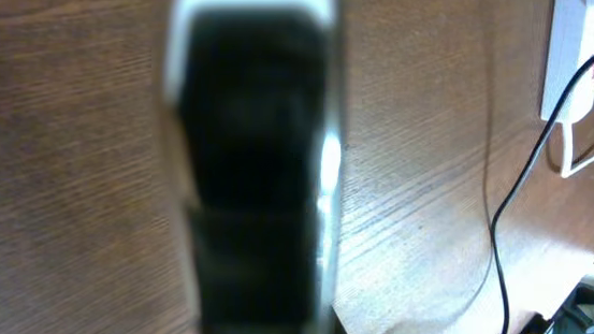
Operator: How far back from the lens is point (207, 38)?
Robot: 0.139 m
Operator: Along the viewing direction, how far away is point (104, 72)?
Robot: 0.120 m
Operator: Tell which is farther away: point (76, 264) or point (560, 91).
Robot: point (560, 91)
